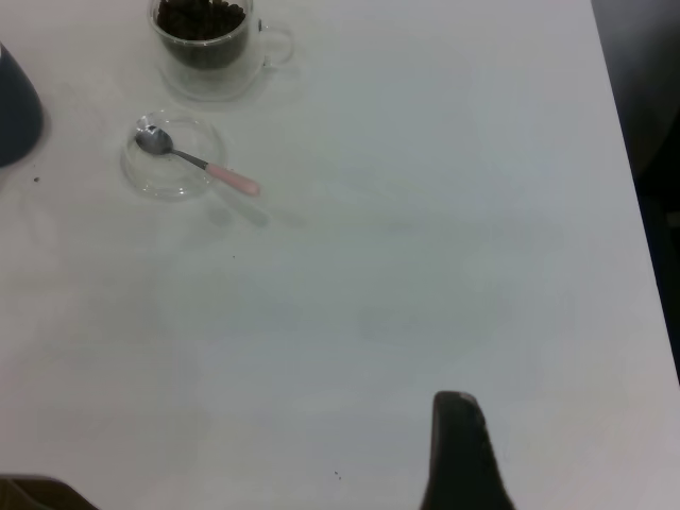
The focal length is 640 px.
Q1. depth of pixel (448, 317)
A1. Roughly 19.3 in.

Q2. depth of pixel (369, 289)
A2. Roughly 19.6 in.

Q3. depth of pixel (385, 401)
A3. Roughly 18.0 in.

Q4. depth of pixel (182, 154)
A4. Roughly 21.5 in.

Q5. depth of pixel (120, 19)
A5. Roughly 24.3 in.

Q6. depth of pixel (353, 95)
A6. Roughly 23.0 in.

